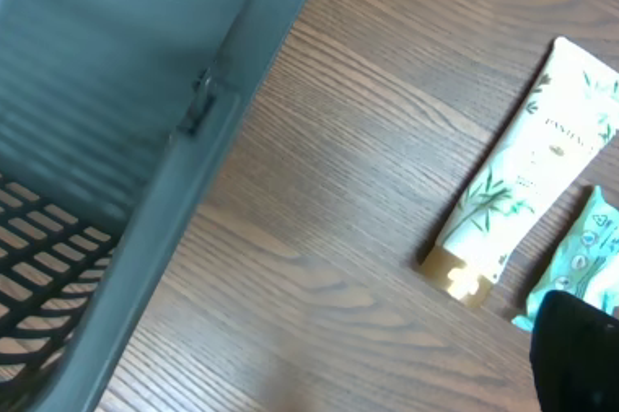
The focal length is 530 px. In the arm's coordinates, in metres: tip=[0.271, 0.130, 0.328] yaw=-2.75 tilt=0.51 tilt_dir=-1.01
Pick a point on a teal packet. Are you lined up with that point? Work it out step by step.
Teal packet: pixel (618, 264)
Where the gripper would land: (283, 196)
Gap right in the picture ≈ 0.230 m
Gap up in the picture ≈ -0.041 m
Picture right, in the arm's axes = (cos(yaw), sin(yaw)) = (cos(-2.75), sin(-2.75)) = (-0.924, -0.382)
Picture up, in the arm's axes = (-sin(yaw), cos(yaw)) = (0.382, -0.924)
Move = gap right * picture right + gap up * picture up = 0.230 * (-0.924, -0.382) + (-0.041) * (0.382, -0.924) = (-0.228, -0.050) m
Target = tip + move = (0.271, 0.130) + (-0.228, -0.050) = (0.043, 0.080) m
Length of the move = sqrt((-0.228)^2 + (-0.050)^2) = 0.233 m
Lined up (within 0.02 m)? 0.233 >= 0.02, so no
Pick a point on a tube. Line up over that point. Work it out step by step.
Tube: pixel (585, 100)
Where the gripper would land: (283, 196)
Gap right in the picture ≈ 0.221 m
Gap up in the picture ≈ 0.074 m
Picture right, in the arm's axes = (cos(yaw), sin(yaw)) = (cos(-2.75), sin(-2.75)) = (-0.924, -0.382)
Picture up, in the arm's axes = (-sin(yaw), cos(yaw)) = (0.382, -0.924)
Move = gap right * picture right + gap up * picture up = 0.221 * (-0.924, -0.382) + 0.074 * (0.382, -0.924) = (-0.176, -0.153) m
Target = tip + move = (0.271, 0.130) + (-0.176, -0.153) = (0.095, -0.023) m
Length of the move = sqrt((-0.176)^2 + (-0.153)^2) = 0.233 m
Lined up to begin with (within 0.02 m)? 0.233 >= 0.02, so no
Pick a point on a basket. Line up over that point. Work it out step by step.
Basket: pixel (12, 0)
Where the gripper would land: (283, 196)
Gap right in the picture ≈ -0.223 m
Gap up in the picture ≈ 0.159 m
Picture right, in the arm's axes = (cos(yaw), sin(yaw)) = (cos(-2.75), sin(-2.75)) = (-0.924, -0.382)
Picture up, in the arm's axes = (-sin(yaw), cos(yaw)) = (0.382, -0.924)
Move = gap right * picture right + gap up * picture up = -0.223 * (-0.924, -0.382) + 0.159 * (0.382, -0.924) = (0.267, -0.062) m
Target = tip + move = (0.271, 0.130) + (0.267, -0.062) = (0.538, 0.068) m
Length of the move = sqrt(0.267^2 + (-0.062)^2) = 0.274 m
Lined up to begin with (within 0.02 m)? 0.274 >= 0.02, so no
